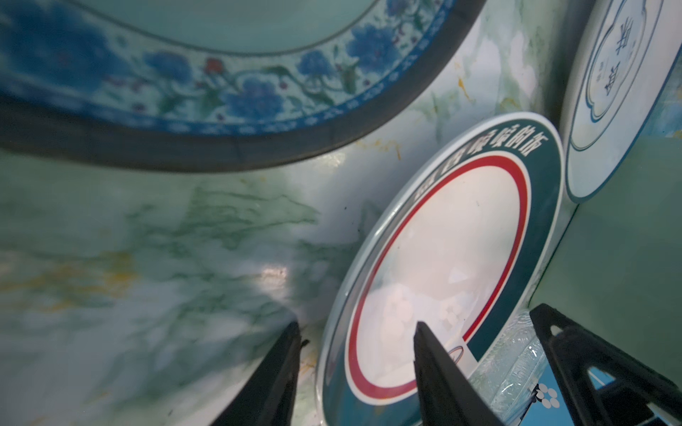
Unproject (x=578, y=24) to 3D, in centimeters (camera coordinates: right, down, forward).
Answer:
(12.4, -9.1, 13.3)

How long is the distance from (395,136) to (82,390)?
11.4cm

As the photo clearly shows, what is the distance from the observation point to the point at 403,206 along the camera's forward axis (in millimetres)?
77

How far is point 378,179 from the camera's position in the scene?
93 millimetres

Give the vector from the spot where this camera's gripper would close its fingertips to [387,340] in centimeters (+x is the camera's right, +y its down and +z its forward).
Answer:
(1.7, 1.9, 3.1)

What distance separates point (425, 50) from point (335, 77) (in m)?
0.027

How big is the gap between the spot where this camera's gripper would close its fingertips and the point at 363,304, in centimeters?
1.2

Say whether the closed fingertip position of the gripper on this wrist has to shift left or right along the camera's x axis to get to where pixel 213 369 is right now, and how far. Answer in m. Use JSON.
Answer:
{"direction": "left", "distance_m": 0.049}

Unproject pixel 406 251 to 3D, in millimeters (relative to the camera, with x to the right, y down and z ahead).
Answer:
(23, 23, 110)

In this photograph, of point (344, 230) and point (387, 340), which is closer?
point (344, 230)

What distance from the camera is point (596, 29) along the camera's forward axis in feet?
0.392

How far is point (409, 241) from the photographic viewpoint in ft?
0.358

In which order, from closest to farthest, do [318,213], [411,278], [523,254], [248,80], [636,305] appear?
1. [248,80]
2. [318,213]
3. [411,278]
4. [523,254]
5. [636,305]

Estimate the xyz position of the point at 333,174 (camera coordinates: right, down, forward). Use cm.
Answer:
(-0.8, -0.7, 8.2)

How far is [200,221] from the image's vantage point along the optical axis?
65 millimetres

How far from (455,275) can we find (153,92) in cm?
15.4

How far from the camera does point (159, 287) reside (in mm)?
65

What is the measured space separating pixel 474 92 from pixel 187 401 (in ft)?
0.513

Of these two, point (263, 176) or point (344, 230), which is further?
point (344, 230)

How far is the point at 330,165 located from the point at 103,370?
3.21 inches

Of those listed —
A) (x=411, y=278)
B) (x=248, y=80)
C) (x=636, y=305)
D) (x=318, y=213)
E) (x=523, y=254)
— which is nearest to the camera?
(x=248, y=80)

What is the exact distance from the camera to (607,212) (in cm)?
22.5

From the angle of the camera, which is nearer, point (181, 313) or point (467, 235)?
point (181, 313)

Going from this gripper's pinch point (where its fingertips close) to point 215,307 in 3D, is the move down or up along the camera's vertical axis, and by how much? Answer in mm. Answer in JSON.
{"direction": "up", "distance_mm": 18}

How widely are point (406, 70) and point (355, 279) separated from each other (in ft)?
0.194

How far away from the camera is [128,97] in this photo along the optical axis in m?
0.042

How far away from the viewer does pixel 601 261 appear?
0.732 ft
